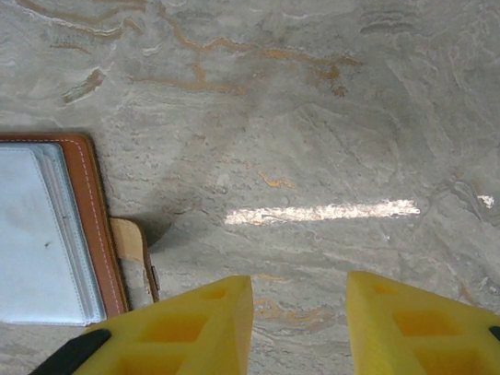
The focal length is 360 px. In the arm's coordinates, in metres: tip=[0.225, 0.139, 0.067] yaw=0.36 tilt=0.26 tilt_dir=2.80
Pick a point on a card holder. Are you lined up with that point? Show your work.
Card holder: pixel (55, 237)
Where the gripper would land: (326, 203)
Error right in the picture ≈ -0.124 m
Error up in the picture ≈ -0.020 m
Picture right, in the arm's axes = (cos(yaw), sin(yaw)) = (cos(0.36), sin(0.36)) = (0.936, 0.352)
Picture up, in the arm's axes = (-sin(yaw), cos(yaw)) = (-0.352, 0.936)
Move = error right × picture right + error up × picture up = -0.124 × (0.936, 0.352) + (-0.020) × (-0.352, 0.936) = (-0.109, -0.062) m
Target = tip + move = (0.225, 0.139) + (-0.109, -0.062) = (0.116, 0.077) m
Length of the move = √((-0.109)² + (-0.062)²) = 0.125 m
Lined up (within 0.02 m)? 0.125 ≥ 0.02, so no
